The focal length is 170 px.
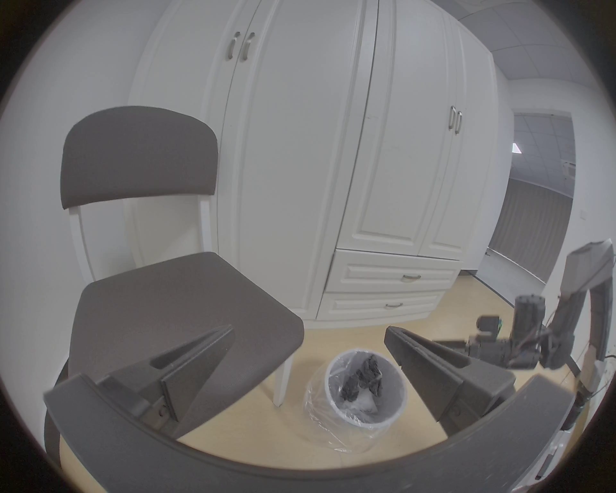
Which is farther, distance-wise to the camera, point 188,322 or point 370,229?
point 370,229

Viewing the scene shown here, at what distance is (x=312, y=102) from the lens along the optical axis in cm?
37.6

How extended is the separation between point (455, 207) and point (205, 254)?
0.976 m

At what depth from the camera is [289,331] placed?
0.247 meters

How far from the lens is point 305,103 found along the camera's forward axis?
376 millimetres

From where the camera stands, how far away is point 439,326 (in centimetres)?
84.3

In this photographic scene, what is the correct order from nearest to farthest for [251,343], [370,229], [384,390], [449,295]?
[251,343], [384,390], [370,229], [449,295]

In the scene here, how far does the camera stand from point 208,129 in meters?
0.330

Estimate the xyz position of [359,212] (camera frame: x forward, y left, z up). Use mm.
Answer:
(537, -175, 115)

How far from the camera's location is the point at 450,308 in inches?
40.35

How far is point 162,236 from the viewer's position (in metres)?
0.462

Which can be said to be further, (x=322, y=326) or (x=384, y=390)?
(x=322, y=326)

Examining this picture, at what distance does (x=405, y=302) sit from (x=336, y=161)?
0.763 metres

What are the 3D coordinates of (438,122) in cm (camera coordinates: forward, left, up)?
(42.1, -48.8, 46.5)

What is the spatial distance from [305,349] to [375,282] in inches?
16.47

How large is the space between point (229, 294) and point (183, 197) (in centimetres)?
36.3

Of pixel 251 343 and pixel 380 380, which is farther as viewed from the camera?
pixel 380 380

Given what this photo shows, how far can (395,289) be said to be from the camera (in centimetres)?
69.9

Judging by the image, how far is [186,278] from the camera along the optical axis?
0.993ft

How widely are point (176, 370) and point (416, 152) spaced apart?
0.713 meters

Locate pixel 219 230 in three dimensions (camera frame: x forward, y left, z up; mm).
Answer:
(495, 283, 54)

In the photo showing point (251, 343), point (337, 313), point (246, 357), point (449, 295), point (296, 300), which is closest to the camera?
point (246, 357)

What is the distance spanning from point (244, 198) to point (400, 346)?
1.643 feet
